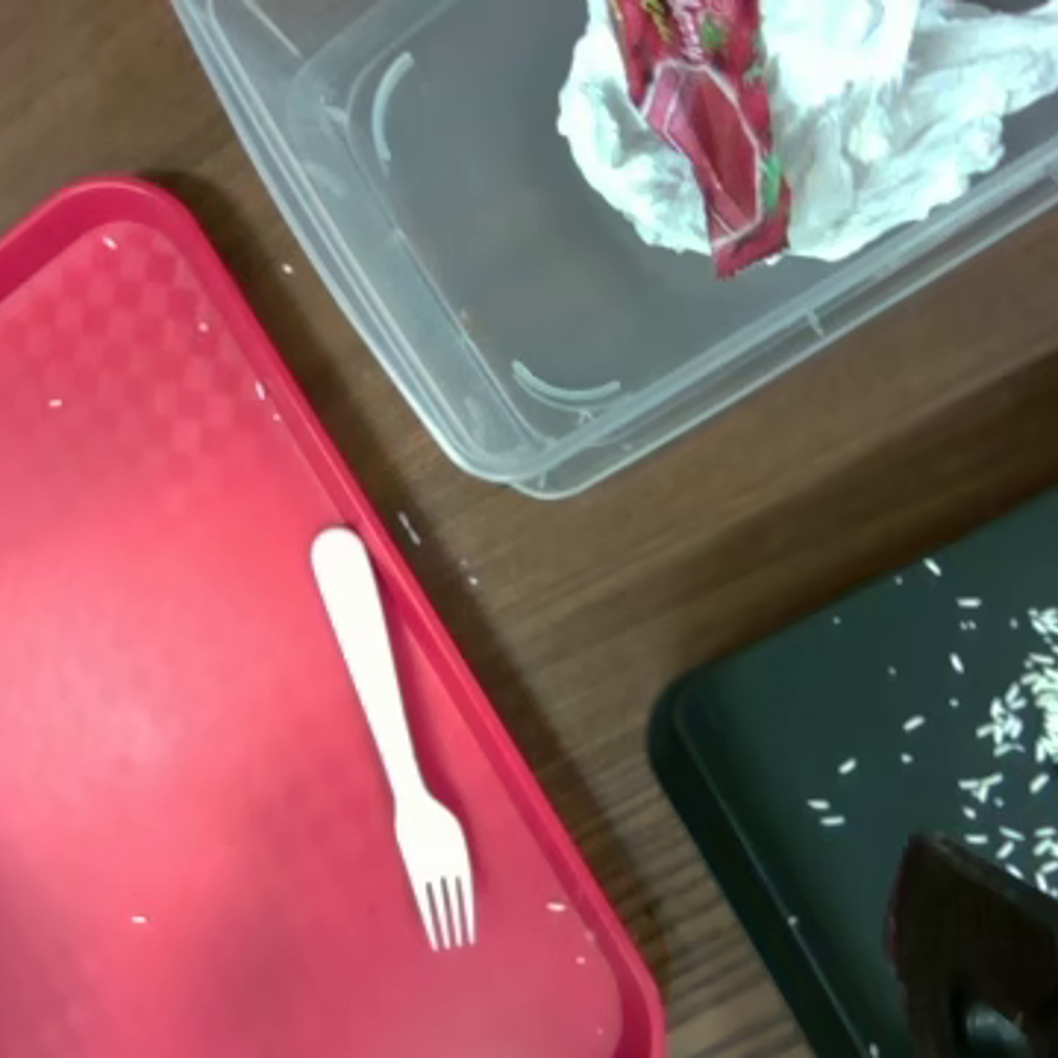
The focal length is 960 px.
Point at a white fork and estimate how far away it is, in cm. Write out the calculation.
Location: (433, 850)
Opposite edges: (334, 531), (463, 943)
Size in the image = √((463 − 334)² + (943 − 531)²) = 432 px
Real size ≈ 16.4 cm
Distance = focal length × real size / size in the image = 960 × 16.4 / 432 = 36.4 cm
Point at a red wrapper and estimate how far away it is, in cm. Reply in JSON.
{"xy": [747, 204], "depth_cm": 28.9}
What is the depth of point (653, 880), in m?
0.347
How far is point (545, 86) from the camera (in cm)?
34.3
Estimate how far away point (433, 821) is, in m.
0.355
